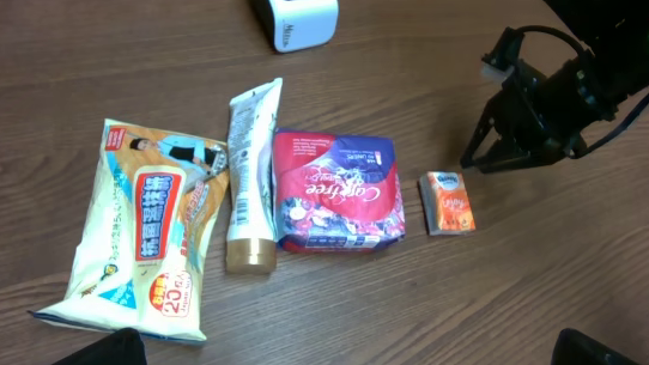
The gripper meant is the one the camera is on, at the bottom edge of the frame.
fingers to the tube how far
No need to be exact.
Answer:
Approximately 275mm.
